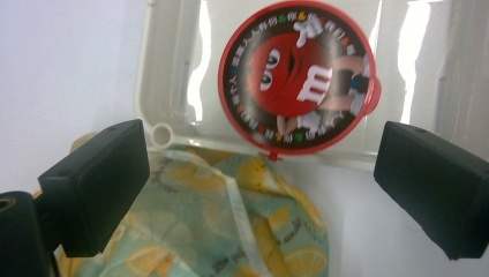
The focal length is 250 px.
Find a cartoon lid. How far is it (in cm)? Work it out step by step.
Position in the image: (299, 87)
Opposite edges: (239, 132), (353, 23)
Span in pixels = √((353 - 239)² + (132 - 23)²) = 158 px
True span ≈ 6.3 cm
Depth = focal length · true span / span in pixels = 250 · 6.3 / 158 = 10.0 cm
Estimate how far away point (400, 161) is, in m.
0.080
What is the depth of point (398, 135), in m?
0.080
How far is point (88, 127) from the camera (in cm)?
21.7
